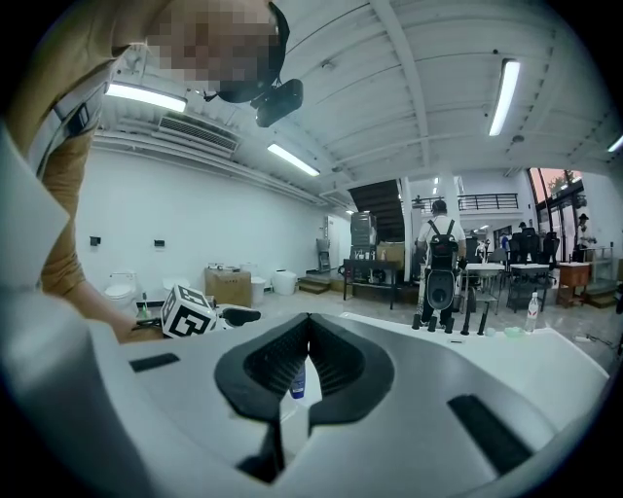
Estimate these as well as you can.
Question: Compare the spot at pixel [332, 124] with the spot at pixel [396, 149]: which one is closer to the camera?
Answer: The spot at pixel [332, 124]

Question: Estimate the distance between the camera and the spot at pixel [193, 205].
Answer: Roughly 2.22 m

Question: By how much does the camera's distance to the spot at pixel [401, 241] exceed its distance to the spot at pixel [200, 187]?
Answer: Roughly 1.16 m

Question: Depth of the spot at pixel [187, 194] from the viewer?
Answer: Roughly 2.13 m

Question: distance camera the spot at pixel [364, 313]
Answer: Roughly 2.20 m

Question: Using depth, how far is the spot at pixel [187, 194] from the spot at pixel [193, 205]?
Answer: Roughly 0.24 m

